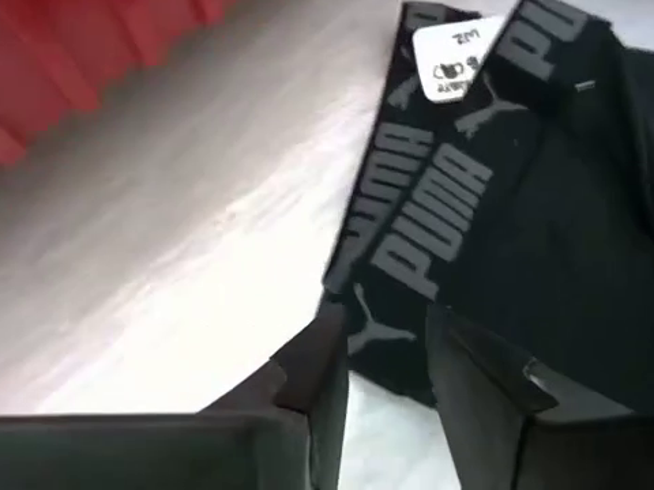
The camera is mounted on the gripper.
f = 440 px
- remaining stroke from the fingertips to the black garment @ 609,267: 3 in
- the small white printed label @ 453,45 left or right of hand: Right
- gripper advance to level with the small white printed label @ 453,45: 6 in
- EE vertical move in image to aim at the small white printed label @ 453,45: Up
